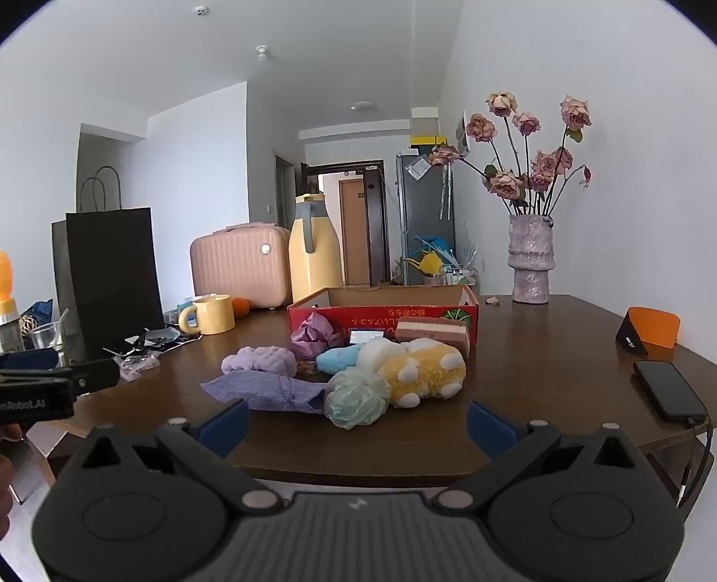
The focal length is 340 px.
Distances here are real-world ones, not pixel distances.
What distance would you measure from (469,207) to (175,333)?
2.44 m

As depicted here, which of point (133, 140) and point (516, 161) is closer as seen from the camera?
point (516, 161)

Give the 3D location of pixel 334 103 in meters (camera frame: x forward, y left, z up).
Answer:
(3.497, 0.313, 2.715)

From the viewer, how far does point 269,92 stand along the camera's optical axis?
2975mm

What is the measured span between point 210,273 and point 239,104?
9.257 ft

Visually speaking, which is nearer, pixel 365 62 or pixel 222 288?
pixel 222 288

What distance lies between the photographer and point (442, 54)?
7.168 feet

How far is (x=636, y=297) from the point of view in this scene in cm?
58.7

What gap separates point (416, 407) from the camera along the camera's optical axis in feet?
1.18

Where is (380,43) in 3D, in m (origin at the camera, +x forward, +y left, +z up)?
(2.149, -0.187, 2.430)

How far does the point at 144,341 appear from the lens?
0.57 metres

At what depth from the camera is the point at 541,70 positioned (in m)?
0.82

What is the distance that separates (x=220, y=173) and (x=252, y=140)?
1.589 ft

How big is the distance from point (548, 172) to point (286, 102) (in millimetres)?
3741

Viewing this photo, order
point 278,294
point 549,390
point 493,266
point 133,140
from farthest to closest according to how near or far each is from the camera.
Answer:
point 133,140 → point 493,266 → point 278,294 → point 549,390

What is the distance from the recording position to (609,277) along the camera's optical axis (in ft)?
2.30

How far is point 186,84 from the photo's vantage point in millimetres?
2369

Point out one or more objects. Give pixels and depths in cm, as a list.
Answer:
- red box (381, 308): 54.9 cm
